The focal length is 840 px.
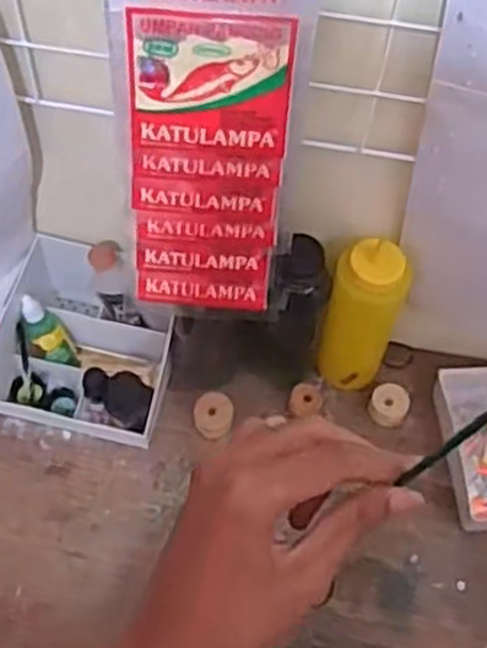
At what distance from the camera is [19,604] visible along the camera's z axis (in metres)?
0.706

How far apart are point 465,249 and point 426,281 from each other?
0.209ft

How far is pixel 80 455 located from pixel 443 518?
32.4cm

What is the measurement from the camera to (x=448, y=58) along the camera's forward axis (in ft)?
1.587

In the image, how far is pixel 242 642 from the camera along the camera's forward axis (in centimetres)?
35.7

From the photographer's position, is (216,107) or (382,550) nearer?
(216,107)

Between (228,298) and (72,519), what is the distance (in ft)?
0.822

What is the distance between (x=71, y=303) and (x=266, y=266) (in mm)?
288

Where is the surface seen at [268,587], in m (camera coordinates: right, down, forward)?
(0.010, 0.106, 0.356)

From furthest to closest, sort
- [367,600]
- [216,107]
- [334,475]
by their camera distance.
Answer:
[367,600] > [216,107] > [334,475]

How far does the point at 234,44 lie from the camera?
0.479 metres

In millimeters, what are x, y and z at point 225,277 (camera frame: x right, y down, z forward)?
(-14, -37, 637)

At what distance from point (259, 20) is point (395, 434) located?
445mm

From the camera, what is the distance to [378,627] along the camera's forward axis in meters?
0.712

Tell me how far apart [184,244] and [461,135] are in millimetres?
209

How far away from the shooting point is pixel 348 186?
643 mm

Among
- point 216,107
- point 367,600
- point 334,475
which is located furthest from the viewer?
point 367,600

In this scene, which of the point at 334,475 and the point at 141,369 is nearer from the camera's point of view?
the point at 334,475

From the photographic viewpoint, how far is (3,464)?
75.9 cm

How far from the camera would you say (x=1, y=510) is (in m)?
0.741

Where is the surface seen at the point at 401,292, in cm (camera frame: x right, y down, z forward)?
(12.5, -2.7, 67.3)

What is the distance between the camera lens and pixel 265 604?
357mm

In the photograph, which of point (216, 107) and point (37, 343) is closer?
point (216, 107)
